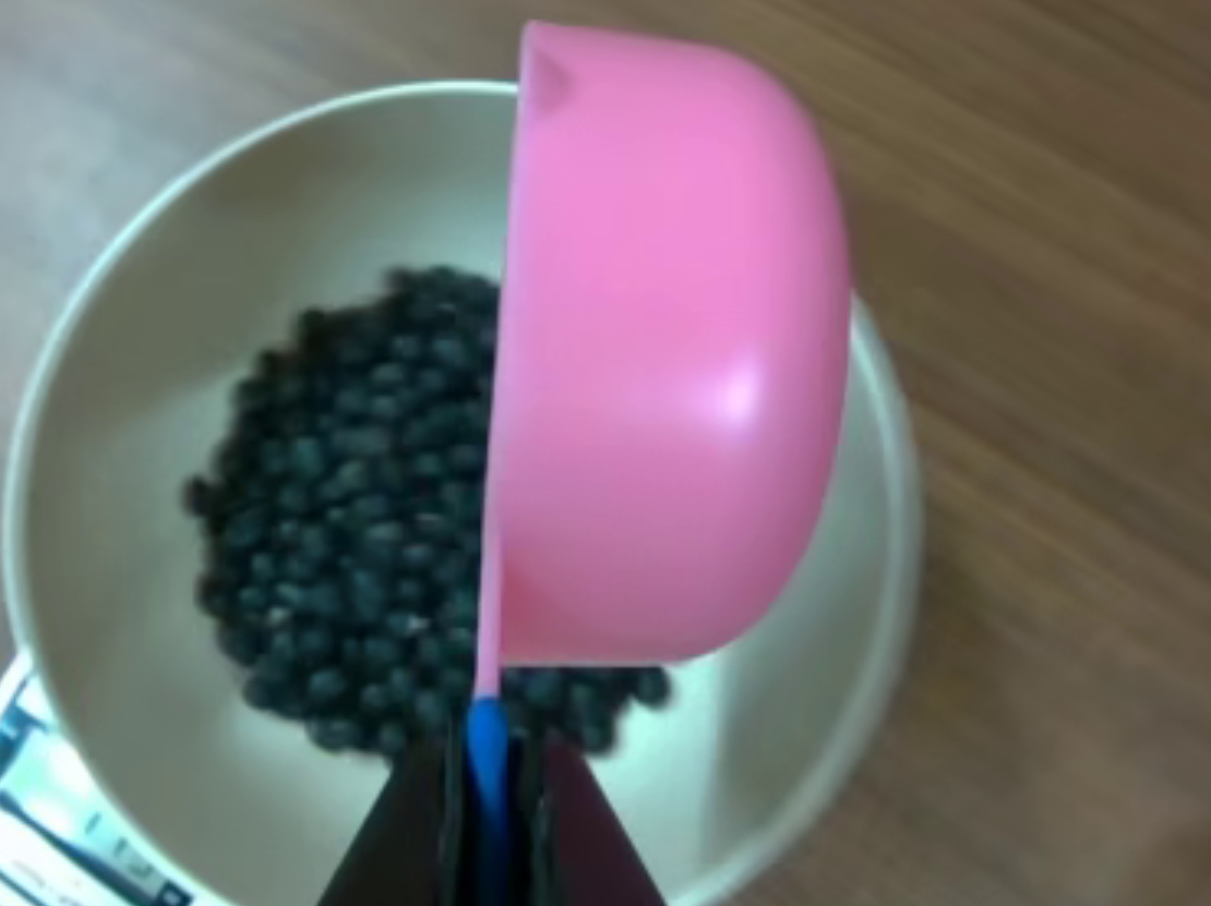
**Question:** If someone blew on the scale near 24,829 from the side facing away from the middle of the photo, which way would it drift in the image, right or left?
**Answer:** right

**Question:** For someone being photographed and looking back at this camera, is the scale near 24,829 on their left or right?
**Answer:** right

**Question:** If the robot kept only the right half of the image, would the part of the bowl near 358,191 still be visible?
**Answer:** no

